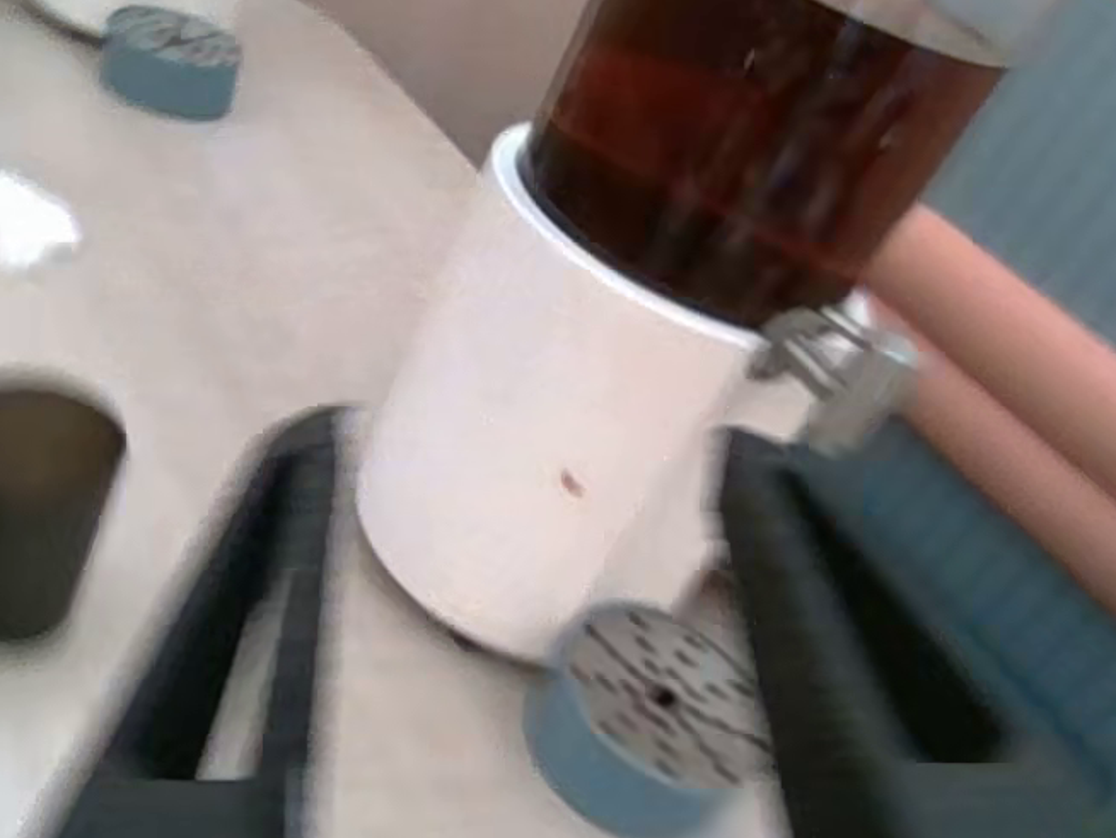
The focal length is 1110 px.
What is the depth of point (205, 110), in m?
1.01
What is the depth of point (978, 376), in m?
1.27
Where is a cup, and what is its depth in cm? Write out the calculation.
Pixel: (28, 434)
Edges: (33, 379), (33, 639)
Span in the image = 639 − 379 = 260 px
True span ≈ 12.0 cm
Distance = focal length × true span / span in the image = 1110 × 12.0 / 260 = 51.2 cm
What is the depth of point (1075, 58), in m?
1.23
